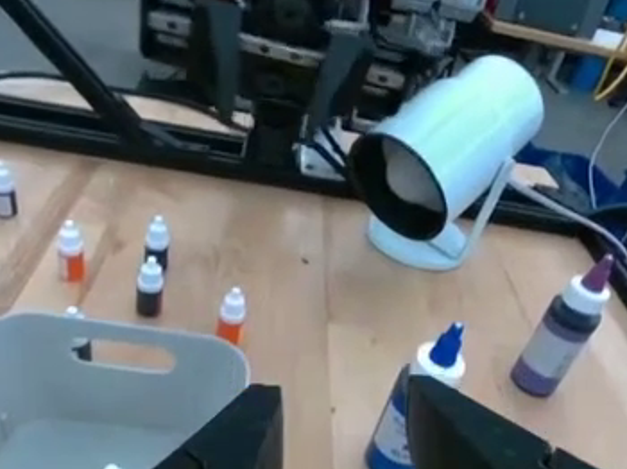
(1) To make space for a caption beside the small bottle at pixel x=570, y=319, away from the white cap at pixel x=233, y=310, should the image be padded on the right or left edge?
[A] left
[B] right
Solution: B
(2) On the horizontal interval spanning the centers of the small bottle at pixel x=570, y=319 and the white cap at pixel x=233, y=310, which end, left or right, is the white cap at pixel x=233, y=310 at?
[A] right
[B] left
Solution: B
